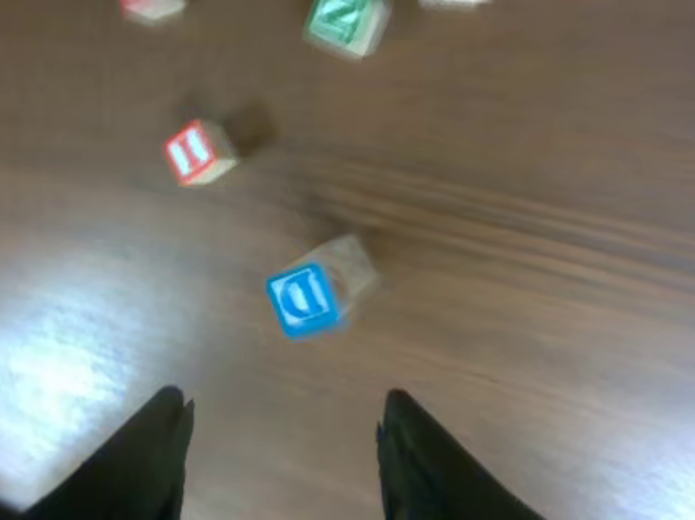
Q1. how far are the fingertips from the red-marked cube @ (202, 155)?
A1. 265 mm.

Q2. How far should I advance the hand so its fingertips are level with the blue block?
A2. 140 mm.

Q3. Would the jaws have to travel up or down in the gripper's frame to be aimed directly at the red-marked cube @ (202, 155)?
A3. Down.

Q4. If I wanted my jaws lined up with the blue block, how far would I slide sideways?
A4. Right: 7 mm.

